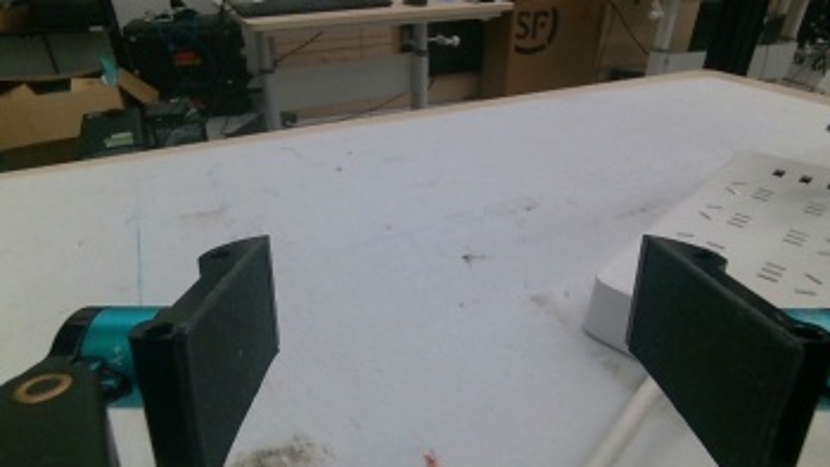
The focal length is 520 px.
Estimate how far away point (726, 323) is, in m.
0.079
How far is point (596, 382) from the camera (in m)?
0.210
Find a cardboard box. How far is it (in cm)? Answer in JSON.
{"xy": [541, 41], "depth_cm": 255.0}
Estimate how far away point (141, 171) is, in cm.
39.8
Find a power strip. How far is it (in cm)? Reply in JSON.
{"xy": [790, 216], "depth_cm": 26.5}
